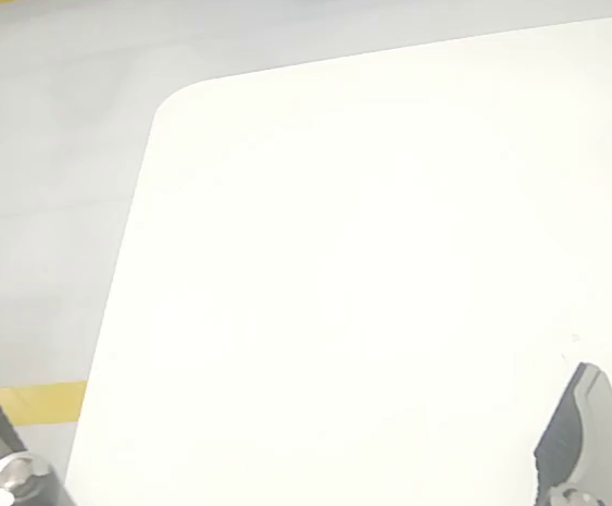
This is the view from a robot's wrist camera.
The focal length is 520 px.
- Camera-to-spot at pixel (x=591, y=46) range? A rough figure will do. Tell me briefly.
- 20 in.
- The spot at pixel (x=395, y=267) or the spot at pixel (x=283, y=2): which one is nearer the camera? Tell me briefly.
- Going with the spot at pixel (x=395, y=267).
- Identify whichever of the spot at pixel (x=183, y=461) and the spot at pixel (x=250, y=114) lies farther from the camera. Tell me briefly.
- The spot at pixel (x=250, y=114) is further.
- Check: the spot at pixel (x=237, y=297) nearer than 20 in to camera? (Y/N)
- Y
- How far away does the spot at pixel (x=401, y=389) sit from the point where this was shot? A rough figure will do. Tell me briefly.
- Roughly 12 in.
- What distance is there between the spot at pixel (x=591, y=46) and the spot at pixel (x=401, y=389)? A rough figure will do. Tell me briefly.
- Straight line: 15 in.
